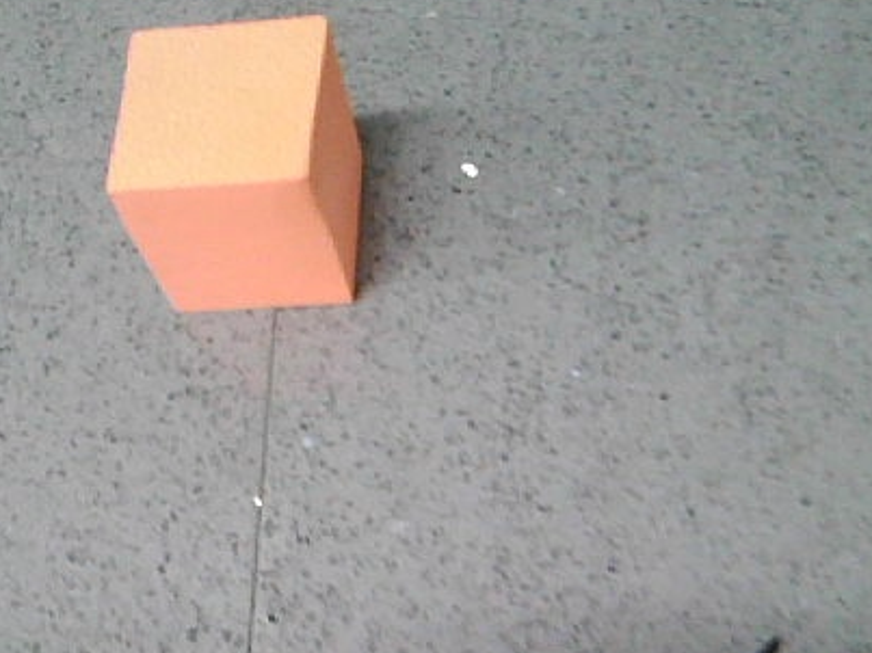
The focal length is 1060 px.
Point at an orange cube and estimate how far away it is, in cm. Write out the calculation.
Location: (232, 184)
Edges: (226, 24), (240, 309)
Apparent size = sqrt((240 - 226)**2 + (309 - 24)**2) = 285 px
True size ~ 8.4 cm
Distance = focal length * true size / apparent size = 1060 * 8.4 / 285 = 31.2 cm
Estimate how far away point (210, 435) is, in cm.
33.1
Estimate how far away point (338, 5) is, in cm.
40.1
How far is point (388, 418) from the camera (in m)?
0.324
